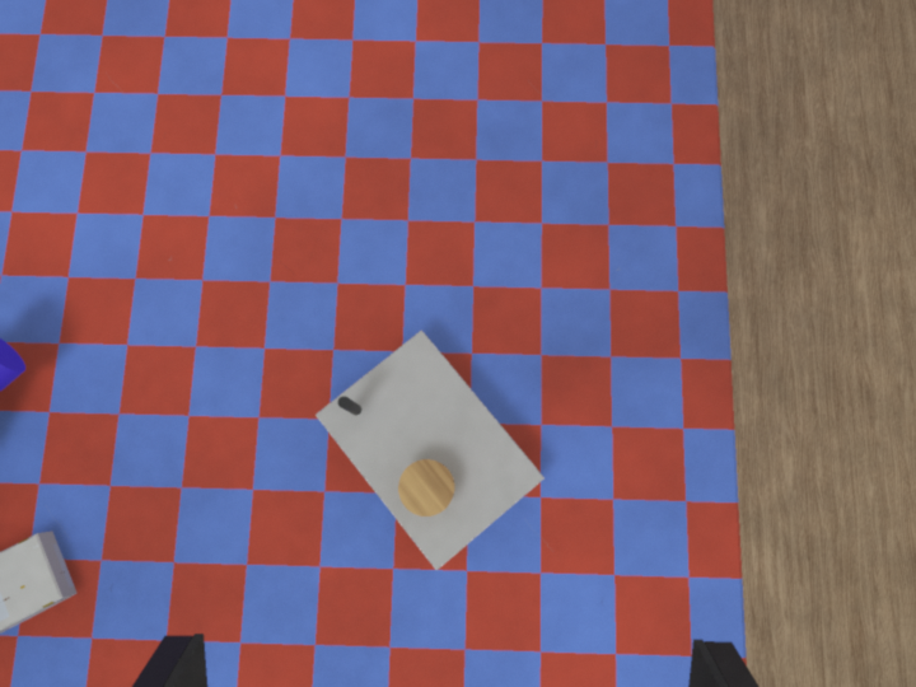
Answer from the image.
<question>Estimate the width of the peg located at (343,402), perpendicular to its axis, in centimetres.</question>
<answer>0.5</answer>
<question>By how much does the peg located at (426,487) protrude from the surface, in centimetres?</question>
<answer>1.3</answer>
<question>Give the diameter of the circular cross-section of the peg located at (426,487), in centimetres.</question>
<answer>2.5</answer>
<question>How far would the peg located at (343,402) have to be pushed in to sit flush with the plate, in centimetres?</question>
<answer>3.4</answer>
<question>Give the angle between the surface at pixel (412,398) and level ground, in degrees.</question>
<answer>0</answer>
